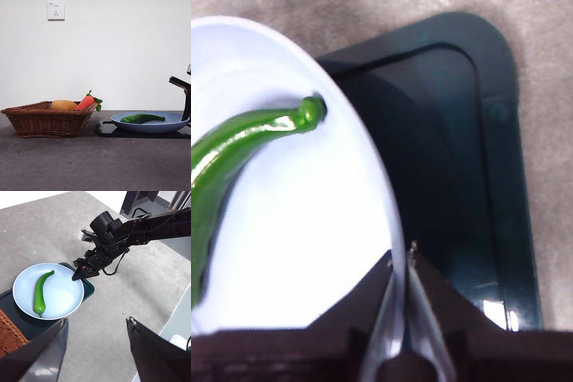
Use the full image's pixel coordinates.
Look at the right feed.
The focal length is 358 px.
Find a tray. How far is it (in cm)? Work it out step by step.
Position in the image: (475, 159)
Endpoints: (400, 27), (539, 307)
Size in pixels = √((539 - 400)² + (307 - 27)²) = 313 px
True size ≈ 11.8 cm
Distance = focal length · true size / size in pixels = 358 · 11.8 / 313 = 13.5 cm
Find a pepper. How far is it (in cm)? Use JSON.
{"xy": [196, 216], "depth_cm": 17.1}
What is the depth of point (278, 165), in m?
0.166
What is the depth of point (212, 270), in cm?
19.6
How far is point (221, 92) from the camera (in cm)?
16.7
